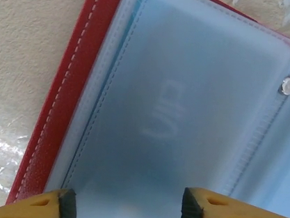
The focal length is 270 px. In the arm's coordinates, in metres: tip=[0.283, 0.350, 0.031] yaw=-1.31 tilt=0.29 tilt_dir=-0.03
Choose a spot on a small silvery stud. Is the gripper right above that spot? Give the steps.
Small silvery stud: pixel (286, 85)
Where the gripper would land: (126, 186)
Offset right in the picture ≈ 0.061 m
Offset up in the picture ≈ 0.038 m
Picture right, in the arm's axes = (cos(yaw), sin(yaw)) = (cos(-1.31), sin(-1.31)) = (0.258, -0.966)
Picture up, in the arm's axes = (-sin(yaw), cos(yaw)) = (0.966, 0.258)
Move = offset right * picture right + offset up * picture up = 0.061 * (0.258, -0.966) + 0.038 * (0.966, 0.258) = (0.052, -0.049) m
Target = tip + move = (0.283, 0.350) + (0.052, -0.049) = (0.335, 0.301) m
Length of the move = sqrt(0.052^2 + (-0.049)^2) = 0.071 m
Lined up (within 0.02 m)? 0.071 >= 0.02, so no
